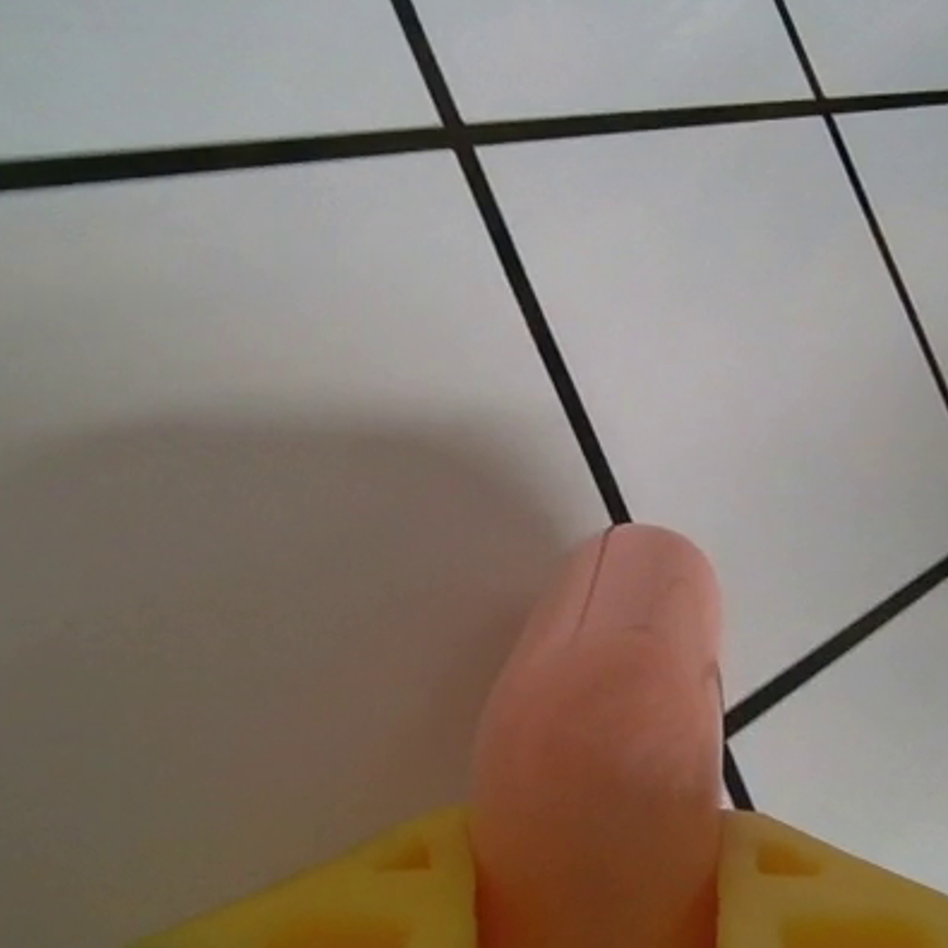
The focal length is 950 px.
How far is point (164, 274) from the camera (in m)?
0.114
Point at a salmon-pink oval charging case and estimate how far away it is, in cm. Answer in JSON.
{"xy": [601, 752], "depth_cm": 7.5}
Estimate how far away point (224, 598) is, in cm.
10.9
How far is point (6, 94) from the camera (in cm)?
10.8
